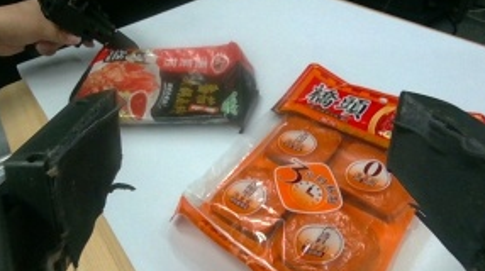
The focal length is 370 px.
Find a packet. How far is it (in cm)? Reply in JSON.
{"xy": [190, 83], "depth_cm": 44.9}
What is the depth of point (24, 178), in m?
0.064
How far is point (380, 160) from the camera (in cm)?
31.6
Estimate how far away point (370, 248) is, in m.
0.259
